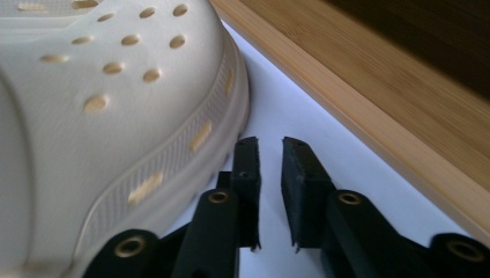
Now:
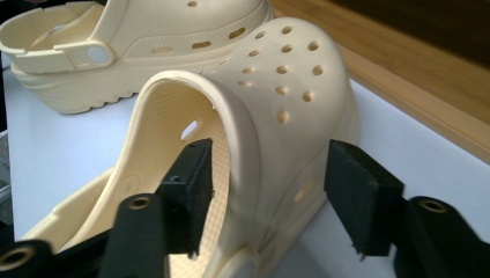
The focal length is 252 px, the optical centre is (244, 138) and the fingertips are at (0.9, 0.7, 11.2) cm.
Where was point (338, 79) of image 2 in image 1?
[200, 53]
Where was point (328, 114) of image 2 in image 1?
[176, 96]
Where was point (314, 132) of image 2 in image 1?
[149, 121]
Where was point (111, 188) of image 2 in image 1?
out of view
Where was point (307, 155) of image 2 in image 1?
[133, 152]
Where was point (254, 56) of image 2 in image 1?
[103, 21]
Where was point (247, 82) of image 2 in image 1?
[64, 57]
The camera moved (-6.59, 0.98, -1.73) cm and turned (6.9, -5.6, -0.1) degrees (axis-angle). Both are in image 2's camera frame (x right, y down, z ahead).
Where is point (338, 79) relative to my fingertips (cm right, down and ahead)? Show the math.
Match in image 1: (200, 53)
Lens distortion: small
Corrected for the turn = (200, 53) rotated by (-6.9, 5.6, 0.1) degrees = (226, 86)
Disparity in x = 226 − 338 = -112 px
Pixels from centre = 226 − 244 = -18 px
Depth = (focal length × move right − pixels from centre × move ahead) / disparity = (252 × (-6.59) − (-18) × (-1.73)) / (-112) = (-1660.68 − 31.14) / (-112) = -1691.82 / (-112) = 15.1 cm
Right of the camera = (x − centre x) × depth / focal length = (338 − 244) × 15.1 / 252 = 5.6 cm
Down from the camera = (y − centre y) × depth / focal length = (79 − 138) × 15.1 / 252 = -3.5 cm
From the fingertips = (right, down, depth) − fingertips = (5.6, -3.5, 15.1) − (0.9, 0.7, 11.2) = (4.7, -4.2, 3.9) cm
Would closing now pinch that exact spot? no
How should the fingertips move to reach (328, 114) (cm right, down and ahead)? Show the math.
Match in image 1: (176, 96)
Lens distortion: small
Corrected for the turn = (176, 96) rotated by (-6.9, 5.6, 0.1) degrees = (203, 127)
Disparity in x = 203 − 328 = -125 px
Pixels from centre = 203 − 244 = -41 px
Depth = (focal length × move right − pixels from centre × move ahead) / disparity = (252 × (-6.59) − (-41) × (-1.73)) / (-125) = (-1660.68 − 70.93) / (-125) = -1731.61 / (-125) = 13.9 cm
Right of the camera = (x − centre x) × depth / focal length = (328 − 244) × 13.9 / 252 = 4.6 cm
Down from the camera = (y − centre y) × depth / focal length = (114 − 138) × 13.9 / 252 = -1.3 cm
From the fingertips = (right, down, depth) − fingertips = (4.6, -1.3, 13.9) − (0.9, 0.7, 11.2) = (3.7, -2.0, 2.7) cm
Would closing now pinch that exact spot? no
